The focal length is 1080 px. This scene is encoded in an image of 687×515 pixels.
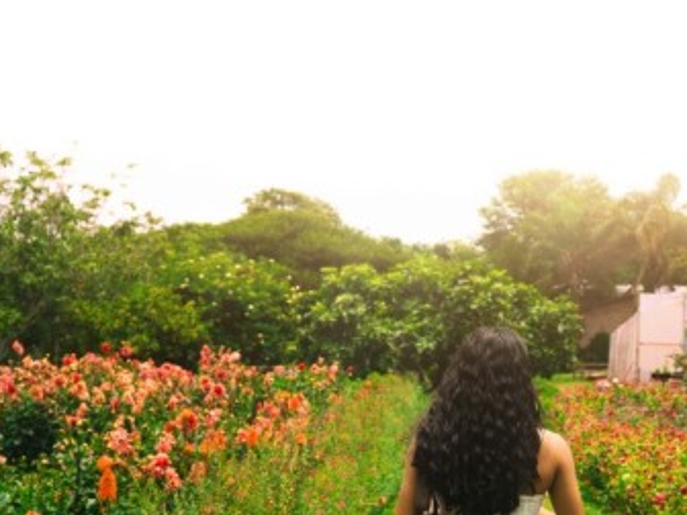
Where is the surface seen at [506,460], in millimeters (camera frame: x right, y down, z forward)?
(466, 583, 3023)

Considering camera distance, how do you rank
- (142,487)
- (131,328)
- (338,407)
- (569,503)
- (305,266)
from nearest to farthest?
(569,503), (142,487), (338,407), (131,328), (305,266)

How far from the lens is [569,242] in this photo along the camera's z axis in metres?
53.0

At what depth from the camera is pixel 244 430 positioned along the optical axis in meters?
6.13

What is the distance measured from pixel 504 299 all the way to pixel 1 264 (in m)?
9.60

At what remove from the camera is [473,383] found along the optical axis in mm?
3081

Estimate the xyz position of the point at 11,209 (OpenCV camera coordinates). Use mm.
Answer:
(-6227, -863, 21367)

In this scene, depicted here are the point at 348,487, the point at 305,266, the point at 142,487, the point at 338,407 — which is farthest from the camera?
the point at 305,266

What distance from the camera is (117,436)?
508 cm

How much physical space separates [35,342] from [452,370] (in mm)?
20459

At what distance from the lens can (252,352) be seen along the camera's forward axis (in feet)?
66.8

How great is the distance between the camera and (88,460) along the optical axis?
5.53m

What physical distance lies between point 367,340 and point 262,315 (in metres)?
2.00

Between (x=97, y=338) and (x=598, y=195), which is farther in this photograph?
(x=598, y=195)

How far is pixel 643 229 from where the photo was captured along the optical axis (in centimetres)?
4563

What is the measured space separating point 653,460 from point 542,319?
43.0 feet

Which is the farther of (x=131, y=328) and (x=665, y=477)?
(x=131, y=328)

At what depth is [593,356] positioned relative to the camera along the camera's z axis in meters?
43.3

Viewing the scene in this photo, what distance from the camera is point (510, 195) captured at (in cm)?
5823

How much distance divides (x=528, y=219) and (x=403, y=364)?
36.3 m

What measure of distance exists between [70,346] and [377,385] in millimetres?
8208

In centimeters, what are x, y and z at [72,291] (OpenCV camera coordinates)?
(-521, 69, 2165)

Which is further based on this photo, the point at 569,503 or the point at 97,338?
the point at 97,338
